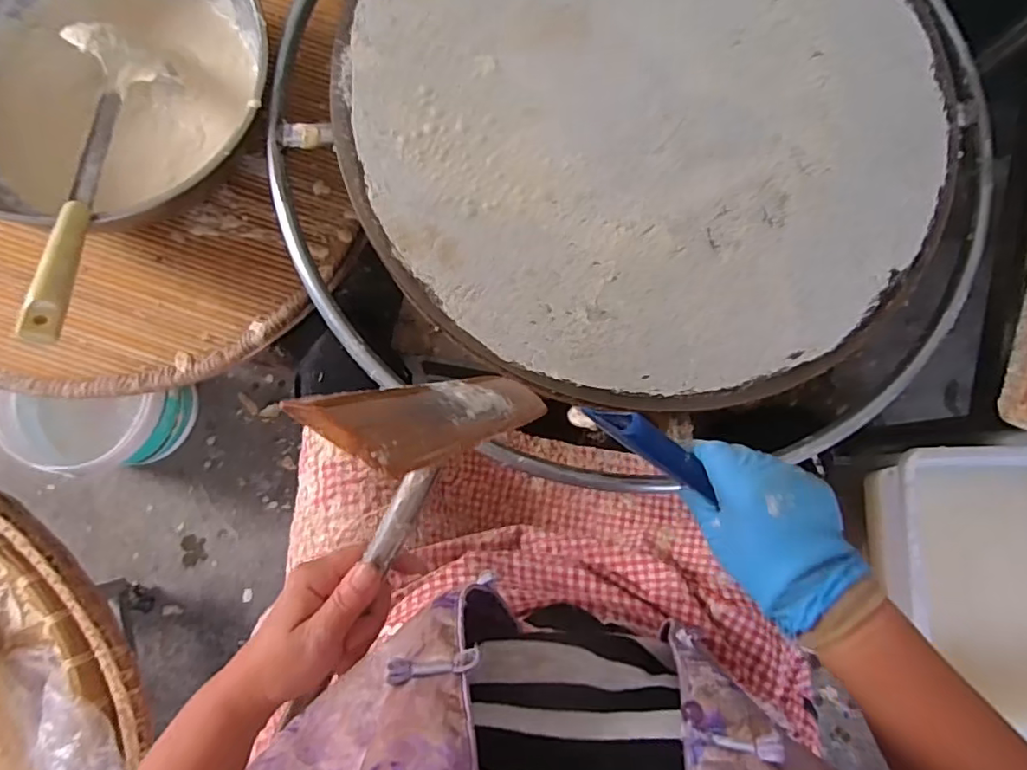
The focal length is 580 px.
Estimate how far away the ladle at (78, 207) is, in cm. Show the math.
Edges: (101, 22), (53, 342)
Actual size ~ 28.8 cm
Size in the image = sqrt((101 - 53)**2 + (342 - 22)**2) = 324 px
Depth = focal length * actual size / size in the image = 580 * 28.8 / 324 = 51.6 cm
